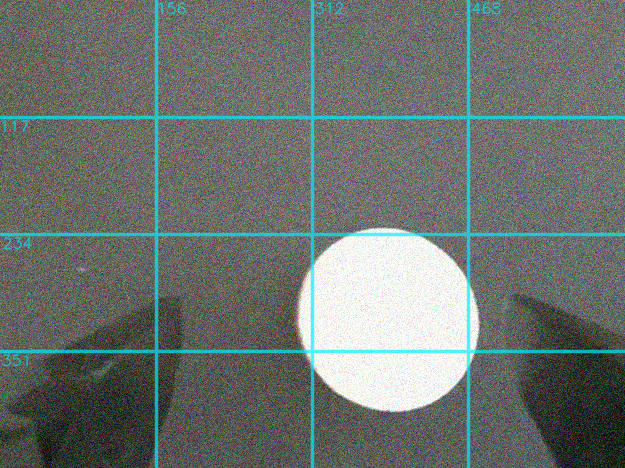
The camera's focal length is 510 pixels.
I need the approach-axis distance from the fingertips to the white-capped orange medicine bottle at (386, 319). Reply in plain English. Roughly 2.0 centimetres.
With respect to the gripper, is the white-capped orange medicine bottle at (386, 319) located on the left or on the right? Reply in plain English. Confirmed: right.
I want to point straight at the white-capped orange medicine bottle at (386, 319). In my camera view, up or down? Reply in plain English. That's a move down.
